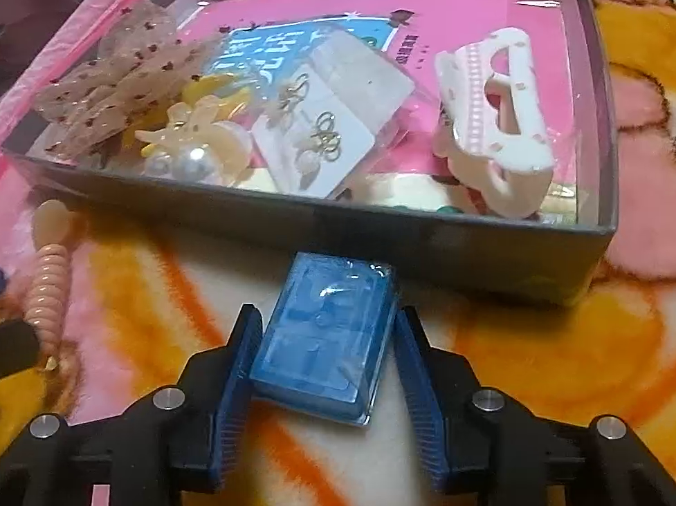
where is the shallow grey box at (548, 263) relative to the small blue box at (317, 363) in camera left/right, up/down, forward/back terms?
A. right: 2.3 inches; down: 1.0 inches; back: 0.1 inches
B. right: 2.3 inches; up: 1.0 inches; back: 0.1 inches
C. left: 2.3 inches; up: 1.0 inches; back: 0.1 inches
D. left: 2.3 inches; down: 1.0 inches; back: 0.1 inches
B. right: 2.3 inches; up: 1.0 inches; back: 0.1 inches
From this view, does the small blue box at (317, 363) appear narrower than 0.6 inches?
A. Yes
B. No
B. No
